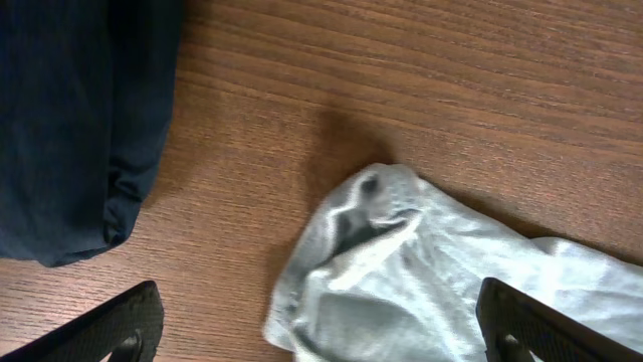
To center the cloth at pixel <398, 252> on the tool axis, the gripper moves 0.04 meters right and 0.03 meters down.
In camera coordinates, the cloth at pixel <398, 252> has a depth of 0.16 meters.
